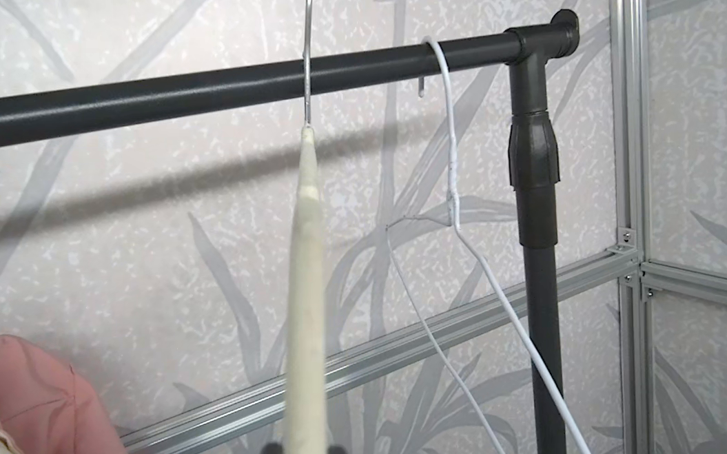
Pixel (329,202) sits 55 centimetres from the camera.
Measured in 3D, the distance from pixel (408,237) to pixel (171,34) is 35 centimetres.
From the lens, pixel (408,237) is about 61 centimetres away.
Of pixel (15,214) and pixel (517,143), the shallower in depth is pixel (517,143).
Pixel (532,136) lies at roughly 33 centimetres from the camera.
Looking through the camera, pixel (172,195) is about 46 centimetres away.
